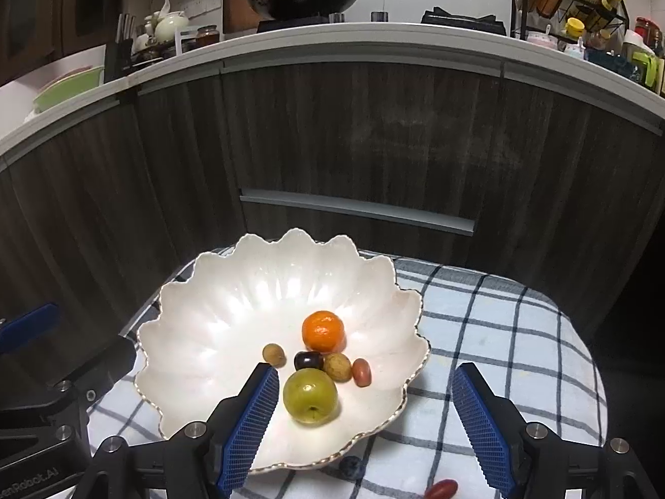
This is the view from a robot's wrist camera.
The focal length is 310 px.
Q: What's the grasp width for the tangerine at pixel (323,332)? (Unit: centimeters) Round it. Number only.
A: 4
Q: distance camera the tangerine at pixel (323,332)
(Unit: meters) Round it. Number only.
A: 0.30
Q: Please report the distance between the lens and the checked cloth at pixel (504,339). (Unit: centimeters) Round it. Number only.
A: 34
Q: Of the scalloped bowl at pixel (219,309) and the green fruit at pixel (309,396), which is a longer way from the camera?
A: scalloped bowl
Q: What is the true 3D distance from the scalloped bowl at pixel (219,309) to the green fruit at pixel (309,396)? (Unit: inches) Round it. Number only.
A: 7
